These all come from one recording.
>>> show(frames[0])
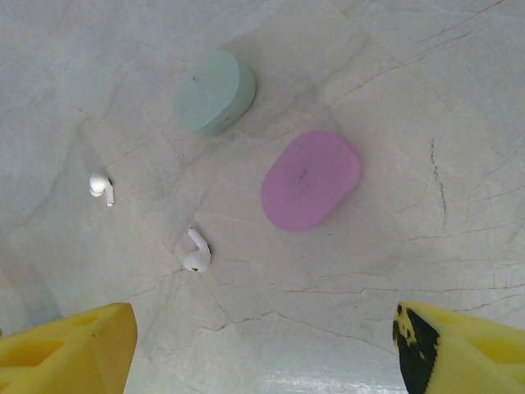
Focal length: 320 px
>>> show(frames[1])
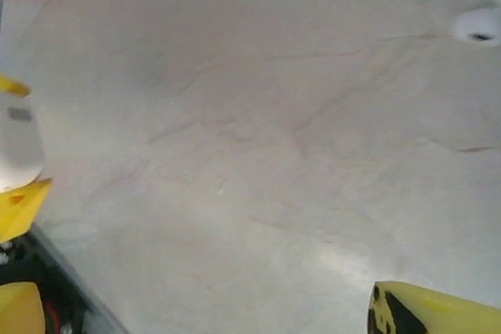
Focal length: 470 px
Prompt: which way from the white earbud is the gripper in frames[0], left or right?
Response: right

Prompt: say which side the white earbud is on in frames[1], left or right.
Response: right

